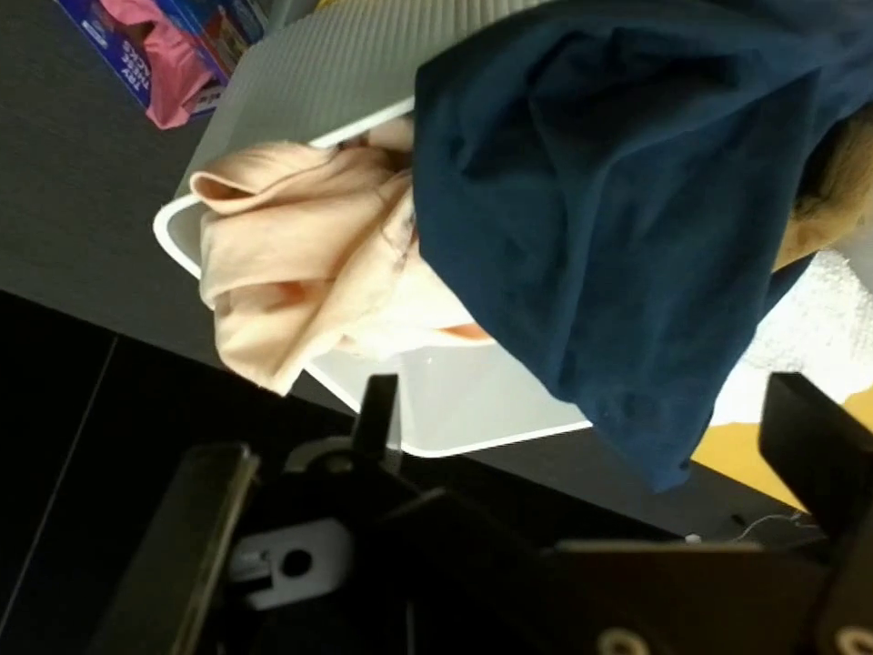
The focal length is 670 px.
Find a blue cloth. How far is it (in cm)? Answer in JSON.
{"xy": [626, 116], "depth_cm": 22.3}
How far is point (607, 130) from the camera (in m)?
0.22
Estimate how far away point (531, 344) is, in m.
0.27
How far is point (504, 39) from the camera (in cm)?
22.6
